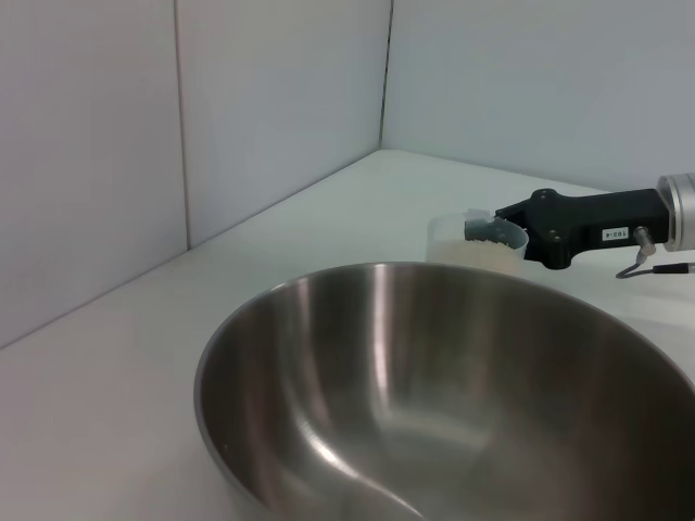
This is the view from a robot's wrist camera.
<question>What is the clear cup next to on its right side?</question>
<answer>The clear cup is next to the black robot gripper.</answer>
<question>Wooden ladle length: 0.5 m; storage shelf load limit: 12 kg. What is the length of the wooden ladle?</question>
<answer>The wooden ladle is 0.5 m long.</answer>
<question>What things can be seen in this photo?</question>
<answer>A metal bowl, a clear cup with pale contents, a robot gripper, a cable, a white surface and white panels.</answer>
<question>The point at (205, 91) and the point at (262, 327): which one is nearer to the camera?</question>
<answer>the point at (262, 327)</answer>
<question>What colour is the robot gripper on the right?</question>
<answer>The robot gripper is black.</answer>
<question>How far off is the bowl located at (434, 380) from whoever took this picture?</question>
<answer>39.2 cm</answer>
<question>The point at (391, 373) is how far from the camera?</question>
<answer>39.2 cm</answer>
